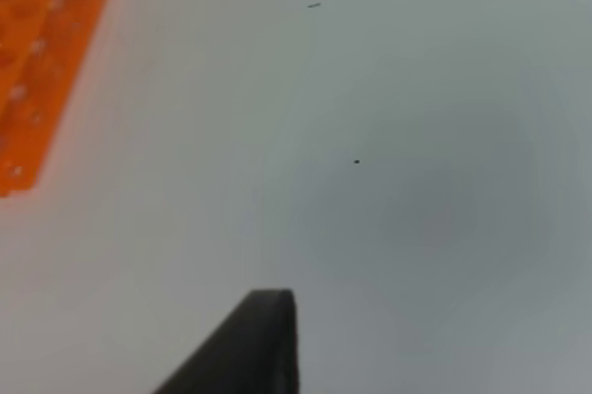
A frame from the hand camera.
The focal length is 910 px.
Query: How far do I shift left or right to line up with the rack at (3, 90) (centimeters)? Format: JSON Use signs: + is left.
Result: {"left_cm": 19.3}
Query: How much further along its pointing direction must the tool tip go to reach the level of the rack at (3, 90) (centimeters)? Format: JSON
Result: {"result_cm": 31.5}
